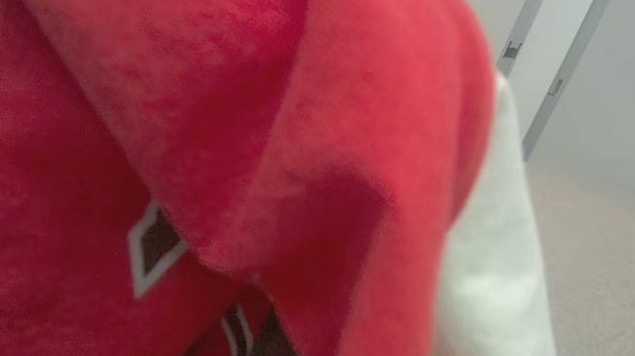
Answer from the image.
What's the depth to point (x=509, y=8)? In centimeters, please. 100.3 cm
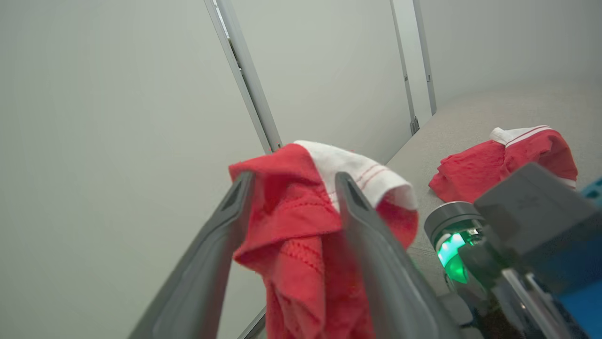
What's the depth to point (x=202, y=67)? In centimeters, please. 57.5 cm
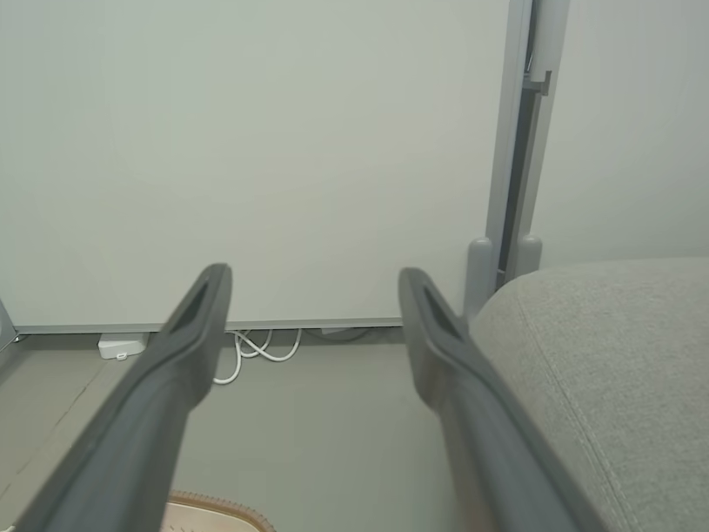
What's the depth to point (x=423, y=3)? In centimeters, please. 56.8 cm
